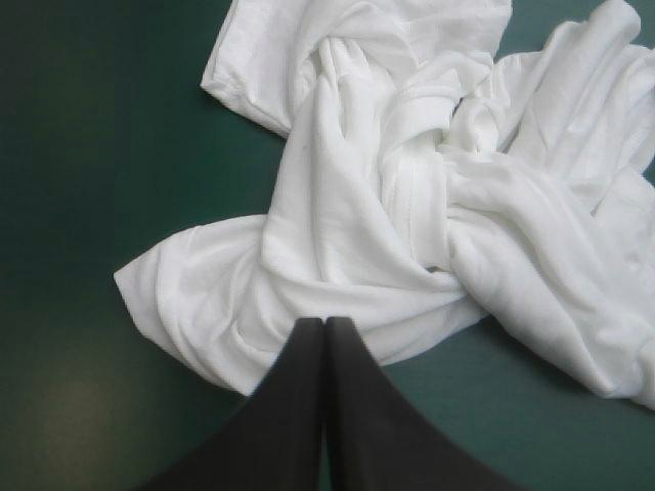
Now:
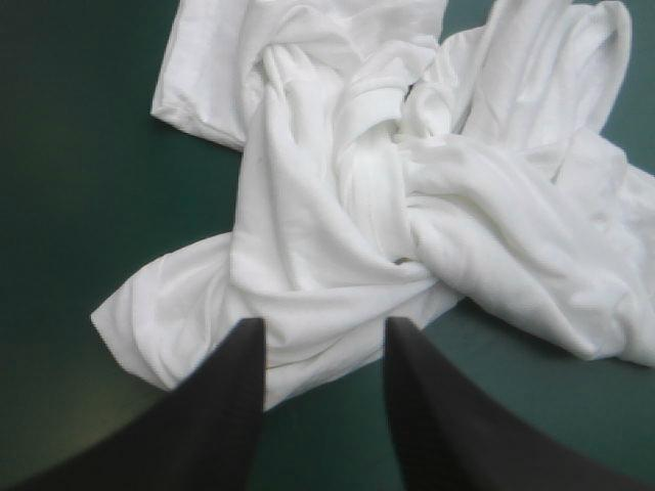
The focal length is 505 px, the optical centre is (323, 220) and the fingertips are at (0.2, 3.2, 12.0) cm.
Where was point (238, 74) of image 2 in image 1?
[293, 60]
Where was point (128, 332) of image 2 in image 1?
[150, 297]
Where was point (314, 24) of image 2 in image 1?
[375, 22]
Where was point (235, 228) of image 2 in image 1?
[271, 211]
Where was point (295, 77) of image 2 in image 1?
[350, 72]
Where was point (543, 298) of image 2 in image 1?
[570, 328]
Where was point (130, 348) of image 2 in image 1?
[150, 312]
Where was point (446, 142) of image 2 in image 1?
[493, 159]
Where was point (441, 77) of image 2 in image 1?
[493, 94]
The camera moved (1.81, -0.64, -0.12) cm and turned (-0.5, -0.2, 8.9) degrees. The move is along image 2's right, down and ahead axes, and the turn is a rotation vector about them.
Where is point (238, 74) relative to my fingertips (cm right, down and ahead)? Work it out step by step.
In image 1: (293, 60)
Lens distortion: small
With the camera's turn undone = (293, 60) rotated by (0.5, 0.2, -8.9) degrees = (270, 62)
Disparity in x = 270 − 238 = 32 px
Pixels from centre = 270 − 323 = -53 px
Depth = (focal length × move right − pixels from centre × move ahead) ÷ disparity = (505 × 1.81 − (-53) × (-0.12)) ÷ 32 = (914.05 − 6.36) ÷ 32 = 907.69 ÷ 32 = 28.4 cm
Right of the camera = (x − centre x) × depth ÷ focal length = (238 − 323) × 28.4 ÷ 505 = -4.8 cm
Down from the camera = (y − centre y) × depth ÷ focal length = (74 − 220) × 28.4 ÷ 505 = -8.2 cm
From the fingertips = (right, down, depth) − fingertips = (-4.8, -8.2, 28.4) − (0.2, 3.2, 12.0) = (-5.0, -11.4, 16.4) cm
Between the fingers? no
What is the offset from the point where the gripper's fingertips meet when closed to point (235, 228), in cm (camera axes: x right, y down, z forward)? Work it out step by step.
In image 1: (271, 211)
Lens distortion: small
With the camera's turn undone = (271, 211) rotated by (0.5, 0.2, -8.9) degrees = (272, 215)
Disparity in x = 272 − 235 = 37 px
Pixels from centre = 272 − 323 = -51 px
Depth = (focal length × move right − pixels from centre × move ahead) ÷ disparity = (505 × 1.81 − (-51) × (-0.12)) ÷ 37 = (914.05 − 6.12) ÷ 37 = 907.93 ÷ 37 = 24.5 cm
Right of the camera = (x − centre x) × depth ÷ focal length = (235 − 323) × 24.5 ÷ 505 = -4.3 cm
Down from the camera = (y − centre y) × depth ÷ focal length = (228 − 220) × 24.5 ÷ 505 = 0.4 cm
From the fingertips = (right, down, depth) − fingertips = (-4.3, 0.4, 24.5) − (0.2, 3.2, 12.0) = (-4.5, -2.8, 12.5) cm
Between the fingers? no
